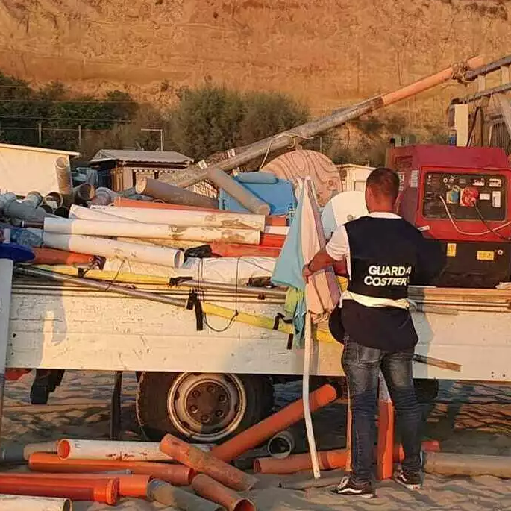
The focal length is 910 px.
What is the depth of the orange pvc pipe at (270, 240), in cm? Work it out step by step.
Opposite edges: (260, 238), (284, 242)
Physical size ≈ 16.9 cm
Size in pixels = √((284 - 260)² + (242 - 238)²) = 24 px
Distance from the camera = focal length × physical size / size in pixels = 910 × 16.9 / 24 = 640.8 cm
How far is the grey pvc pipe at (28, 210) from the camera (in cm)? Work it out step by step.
Opposite edges: (5, 205), (53, 216)
Physical size ≈ 34.4 cm
Size in pixels = √((53 - 5)² + (216 - 205)²) = 49 px
Distance from the camera = focal length × physical size / size in pixels = 910 × 34.4 / 49 = 638.9 cm
